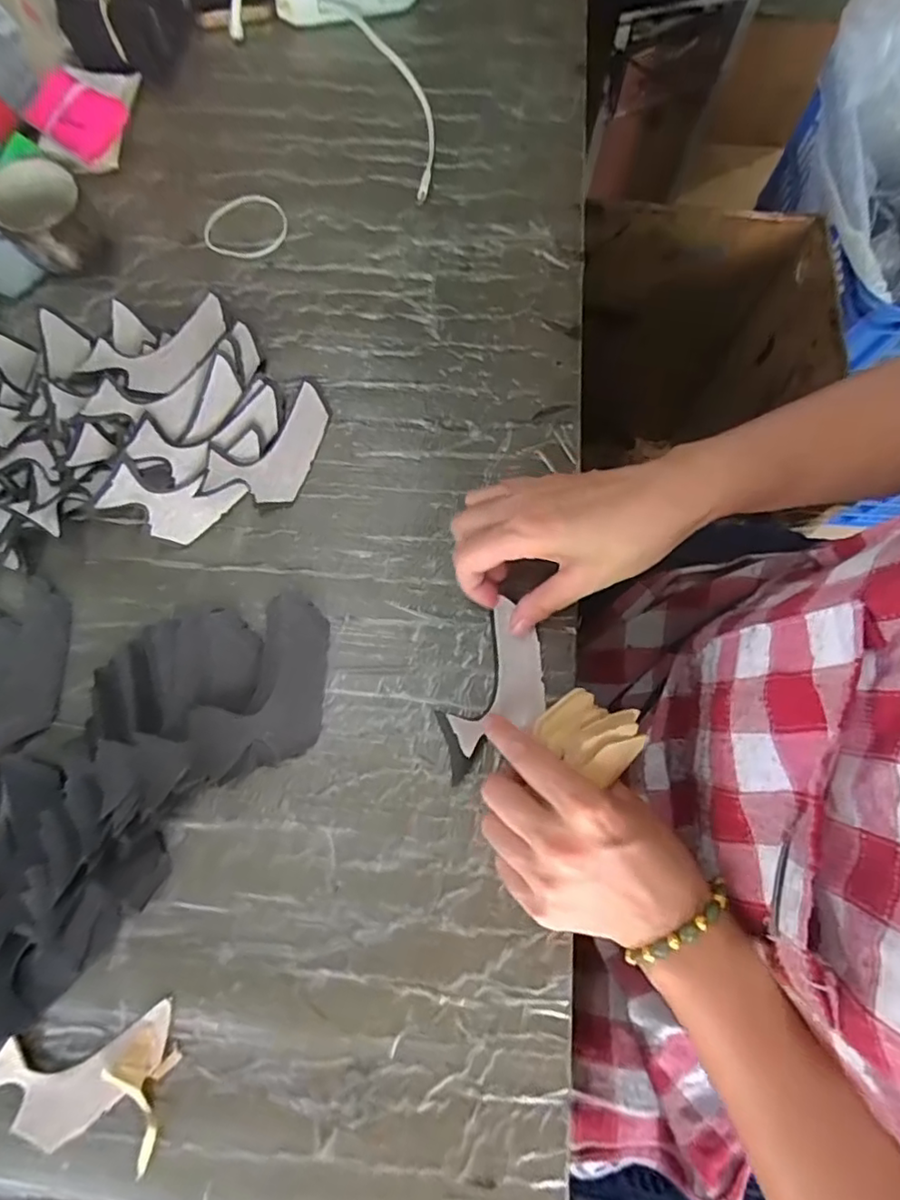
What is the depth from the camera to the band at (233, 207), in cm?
45.6
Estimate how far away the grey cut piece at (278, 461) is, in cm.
40.4
